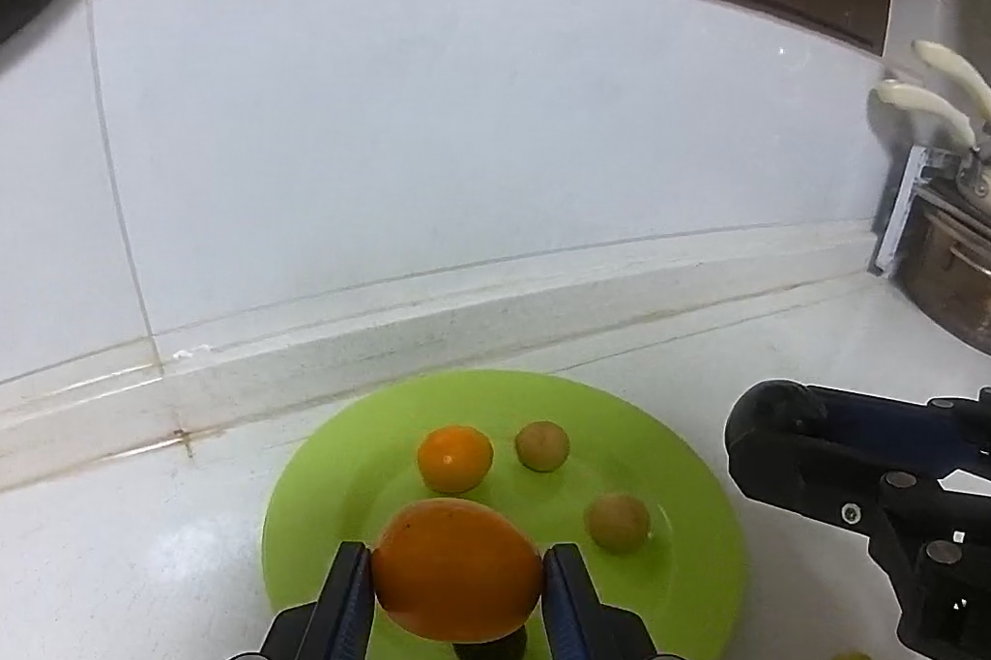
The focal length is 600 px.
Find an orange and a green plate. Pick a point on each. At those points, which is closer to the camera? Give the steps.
Orange: pixel (457, 570), depth ≈ 10.7 cm
Green plate: pixel (697, 575), depth ≈ 24.5 cm
Comparison: 10.7 < 24.5
Answer: orange
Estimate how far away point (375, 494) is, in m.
0.288
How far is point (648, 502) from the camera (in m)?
0.285
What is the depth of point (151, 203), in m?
0.252
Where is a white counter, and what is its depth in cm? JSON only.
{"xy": [98, 604], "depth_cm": 23.4}
